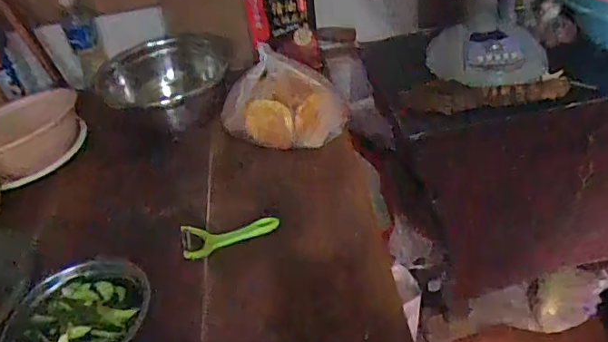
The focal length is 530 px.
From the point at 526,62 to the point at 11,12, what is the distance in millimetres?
1062

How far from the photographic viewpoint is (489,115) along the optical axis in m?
1.039

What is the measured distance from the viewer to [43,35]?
45.74 inches

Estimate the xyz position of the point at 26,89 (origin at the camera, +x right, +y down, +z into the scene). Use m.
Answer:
(-0.622, -0.183, 1.188)

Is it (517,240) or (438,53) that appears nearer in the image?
(438,53)

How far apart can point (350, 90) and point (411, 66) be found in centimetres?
17.5

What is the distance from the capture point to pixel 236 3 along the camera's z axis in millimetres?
1131

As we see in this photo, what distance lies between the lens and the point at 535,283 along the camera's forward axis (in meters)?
1.372

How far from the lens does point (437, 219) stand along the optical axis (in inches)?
49.98

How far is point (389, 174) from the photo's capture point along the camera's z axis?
4.291ft

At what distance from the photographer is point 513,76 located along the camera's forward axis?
3.538 ft

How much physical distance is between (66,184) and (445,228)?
84.8 centimetres

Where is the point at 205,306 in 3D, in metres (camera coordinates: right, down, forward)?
(-0.129, 0.177, 0.691)

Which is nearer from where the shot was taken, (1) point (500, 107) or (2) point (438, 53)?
(1) point (500, 107)

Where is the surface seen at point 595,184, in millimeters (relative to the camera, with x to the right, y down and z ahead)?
(642, 30, 1158)

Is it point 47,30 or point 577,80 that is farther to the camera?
point 47,30

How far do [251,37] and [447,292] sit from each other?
2.739 feet

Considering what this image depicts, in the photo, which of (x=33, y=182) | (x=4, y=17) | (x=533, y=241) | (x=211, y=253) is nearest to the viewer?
(x=211, y=253)

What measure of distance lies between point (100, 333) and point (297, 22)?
0.755 m

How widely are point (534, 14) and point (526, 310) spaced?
0.769 m

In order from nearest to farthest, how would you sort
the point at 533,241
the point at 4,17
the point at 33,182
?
1. the point at 33,182
2. the point at 4,17
3. the point at 533,241

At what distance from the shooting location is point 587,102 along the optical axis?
1007 mm

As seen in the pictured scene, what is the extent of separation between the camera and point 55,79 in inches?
47.76
